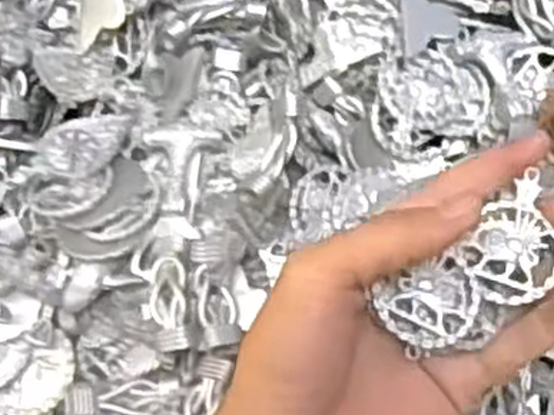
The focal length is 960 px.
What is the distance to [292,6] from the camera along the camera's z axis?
401 mm

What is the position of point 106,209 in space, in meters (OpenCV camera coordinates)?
(-0.066, 0.001, 0.373)

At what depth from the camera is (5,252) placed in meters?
0.384

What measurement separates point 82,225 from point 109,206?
0.013 metres

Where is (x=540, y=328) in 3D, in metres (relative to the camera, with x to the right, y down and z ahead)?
(0.082, 0.038, 0.302)

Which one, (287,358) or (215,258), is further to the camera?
(215,258)

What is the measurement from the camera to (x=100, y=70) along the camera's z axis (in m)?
0.394

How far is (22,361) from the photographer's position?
1.222 ft

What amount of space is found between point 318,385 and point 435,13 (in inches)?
6.92

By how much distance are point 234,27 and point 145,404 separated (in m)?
0.159

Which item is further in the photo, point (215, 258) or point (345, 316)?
point (215, 258)

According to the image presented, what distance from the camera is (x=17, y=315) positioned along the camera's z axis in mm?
378

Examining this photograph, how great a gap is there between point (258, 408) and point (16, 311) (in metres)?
0.137

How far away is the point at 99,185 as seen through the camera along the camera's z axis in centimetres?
37.6

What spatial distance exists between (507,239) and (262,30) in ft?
0.465

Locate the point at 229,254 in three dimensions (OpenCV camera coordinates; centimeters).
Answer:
(-1.8, 1.8, 36.2)

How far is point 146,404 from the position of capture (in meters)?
0.364

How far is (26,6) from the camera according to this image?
0.409 metres

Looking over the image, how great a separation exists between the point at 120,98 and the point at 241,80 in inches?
1.99

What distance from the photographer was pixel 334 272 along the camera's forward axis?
0.929ft

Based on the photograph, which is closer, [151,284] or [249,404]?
[249,404]
